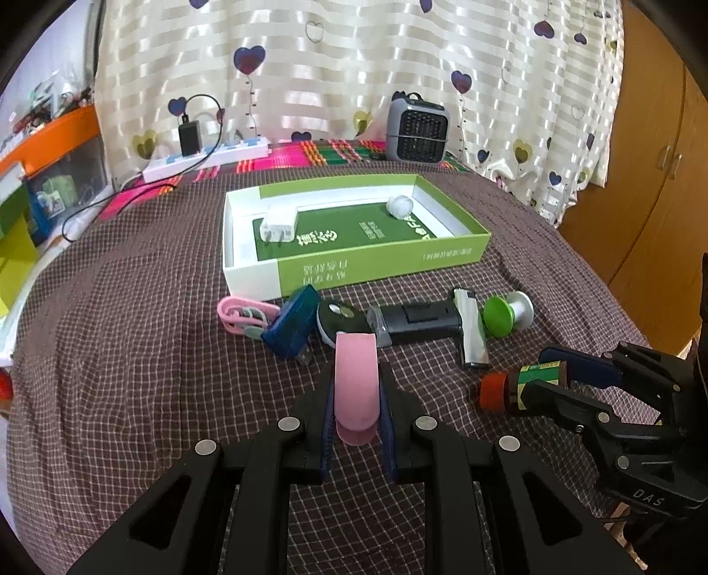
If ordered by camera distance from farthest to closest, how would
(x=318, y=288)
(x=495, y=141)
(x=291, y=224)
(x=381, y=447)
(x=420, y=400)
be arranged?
1. (x=495, y=141)
2. (x=291, y=224)
3. (x=318, y=288)
4. (x=420, y=400)
5. (x=381, y=447)

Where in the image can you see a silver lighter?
(471,329)

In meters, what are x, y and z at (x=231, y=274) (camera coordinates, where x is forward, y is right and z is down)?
(0.170, -0.081, -0.017)

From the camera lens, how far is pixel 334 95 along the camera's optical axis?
460 millimetres

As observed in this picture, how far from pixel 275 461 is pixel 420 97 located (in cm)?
57.1

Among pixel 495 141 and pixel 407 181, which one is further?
pixel 495 141

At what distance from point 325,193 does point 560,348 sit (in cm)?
28.2

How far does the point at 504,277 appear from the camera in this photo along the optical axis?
252 mm

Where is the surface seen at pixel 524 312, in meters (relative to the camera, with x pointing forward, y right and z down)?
(0.190, 0.139, 0.009)

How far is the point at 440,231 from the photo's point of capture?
0.958 feet

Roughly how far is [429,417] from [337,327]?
0.321 ft

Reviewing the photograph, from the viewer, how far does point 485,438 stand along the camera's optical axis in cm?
14.0

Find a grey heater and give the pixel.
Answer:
(418, 128)

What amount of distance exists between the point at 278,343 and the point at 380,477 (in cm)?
9.6

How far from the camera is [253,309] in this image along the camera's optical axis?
18.0 cm

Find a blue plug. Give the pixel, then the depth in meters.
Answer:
(291,325), 0.165 meters

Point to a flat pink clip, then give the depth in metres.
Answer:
(355, 379), 0.105 metres

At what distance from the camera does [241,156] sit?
0.422 m

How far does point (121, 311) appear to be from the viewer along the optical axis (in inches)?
6.97

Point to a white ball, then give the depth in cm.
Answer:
(399, 206), 28.5 cm

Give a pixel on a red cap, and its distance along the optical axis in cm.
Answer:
[491, 392], 14.1 cm

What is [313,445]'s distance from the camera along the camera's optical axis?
7.3cm

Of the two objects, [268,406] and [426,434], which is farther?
[268,406]
